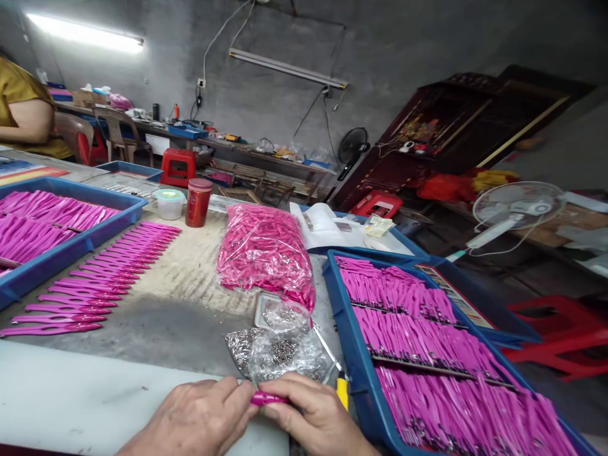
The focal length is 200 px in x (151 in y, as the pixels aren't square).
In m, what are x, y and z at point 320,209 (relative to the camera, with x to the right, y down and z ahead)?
(0.054, -0.095, 0.795)

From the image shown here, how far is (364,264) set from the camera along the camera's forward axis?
590 millimetres

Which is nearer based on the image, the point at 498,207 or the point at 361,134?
the point at 498,207

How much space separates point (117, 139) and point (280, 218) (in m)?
2.488

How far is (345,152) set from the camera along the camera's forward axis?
2383mm

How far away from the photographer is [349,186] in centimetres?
284.6

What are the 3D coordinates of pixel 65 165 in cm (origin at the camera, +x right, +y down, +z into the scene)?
(-89.0, -32.0, 53.6)

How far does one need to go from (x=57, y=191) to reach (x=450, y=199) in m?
2.876

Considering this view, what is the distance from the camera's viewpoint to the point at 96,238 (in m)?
0.320

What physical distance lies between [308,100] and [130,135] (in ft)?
6.321

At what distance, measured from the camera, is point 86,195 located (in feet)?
1.402

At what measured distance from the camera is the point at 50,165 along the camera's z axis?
0.513 metres

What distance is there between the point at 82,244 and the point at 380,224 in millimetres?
972

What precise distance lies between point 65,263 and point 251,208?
466 millimetres

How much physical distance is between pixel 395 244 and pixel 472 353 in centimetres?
49.2

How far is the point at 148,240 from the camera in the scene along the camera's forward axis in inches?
16.41

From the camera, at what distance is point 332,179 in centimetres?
308.8

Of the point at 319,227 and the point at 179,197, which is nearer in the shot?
the point at 179,197

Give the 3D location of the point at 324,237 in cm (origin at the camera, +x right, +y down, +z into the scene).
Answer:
(5.4, 3.9, 63.5)

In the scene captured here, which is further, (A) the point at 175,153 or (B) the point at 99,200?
(A) the point at 175,153

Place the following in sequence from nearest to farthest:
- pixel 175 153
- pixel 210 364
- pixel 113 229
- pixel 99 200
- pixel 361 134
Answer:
1. pixel 210 364
2. pixel 113 229
3. pixel 99 200
4. pixel 175 153
5. pixel 361 134

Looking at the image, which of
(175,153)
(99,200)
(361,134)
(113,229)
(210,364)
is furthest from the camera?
(361,134)

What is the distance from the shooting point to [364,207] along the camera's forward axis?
264.3cm
